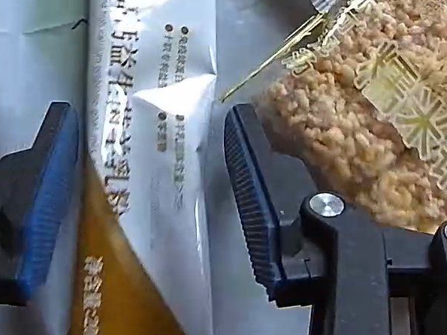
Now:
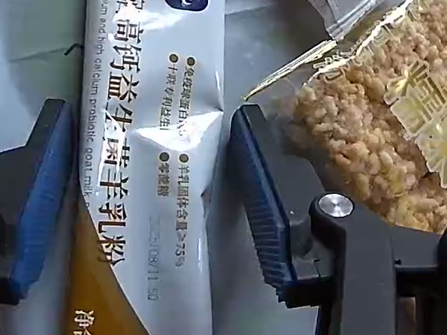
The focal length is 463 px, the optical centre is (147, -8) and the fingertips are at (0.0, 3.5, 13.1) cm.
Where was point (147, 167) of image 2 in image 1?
[147, 126]
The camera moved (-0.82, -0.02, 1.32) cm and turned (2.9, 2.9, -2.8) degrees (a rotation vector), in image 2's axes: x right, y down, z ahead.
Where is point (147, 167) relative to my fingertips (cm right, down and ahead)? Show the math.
Same point in image 1: (147, 126)
Lens distortion: small
Corrected for the turn = (147, 126) rotated by (-2.9, -2.9, 2.8) degrees = (116, 151)
Parallax in x = 116 - 147 = -31 px
Pixels from centre = 116 - 147 = -31 px
Depth = (focal length * move right - pixels from centre * move ahead) / parallax = (463 * (-0.82) - (-31) * 1.32) / (-31) = (-379.66 - (-40.92)) / (-31) = -338.74 / (-31) = 10.9 cm
Right of the camera ≈ 0.0 cm
Down from the camera ≈ 4.3 cm
From the fingertips = (right, down, depth) - fingertips = (0.0, 4.3, 10.9) - (0.0, 3.5, 13.1) = (0.0, 0.8, -2.2) cm
Between the fingers? yes
